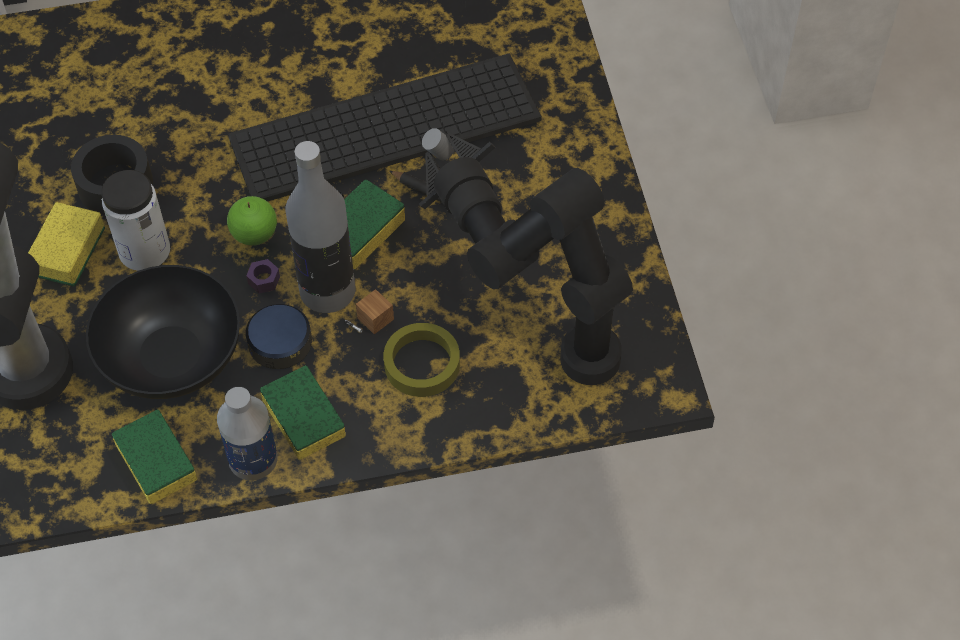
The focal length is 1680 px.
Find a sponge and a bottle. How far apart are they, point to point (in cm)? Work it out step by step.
Sponge: pixel (154, 456), depth ≈ 210.5 cm
Bottle: pixel (319, 236), depth ≈ 210.9 cm
Offset in the image plane ≈ 34.5 cm
Depth offset = 210.9 − 210.5 = 0.4 cm
Total distance = √(offset in the image plane² + depth offset²) = √(34.5² + 0.4²) = 34.5 cm
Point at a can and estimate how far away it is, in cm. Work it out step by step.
Position in the image: (278, 336)
Opposite edges: (246, 336), (311, 336)
Size in the image = 311 − 246 = 65 px
Real size ≈ 8.5 cm
Depth = focal length × real size / size in the image = 1680 × 8.5 / 65 = 219.7 cm
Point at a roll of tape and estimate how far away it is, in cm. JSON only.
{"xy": [101, 158], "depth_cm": 237.6}
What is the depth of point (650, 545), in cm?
278.5
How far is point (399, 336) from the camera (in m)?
2.21
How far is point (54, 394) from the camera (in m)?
2.17
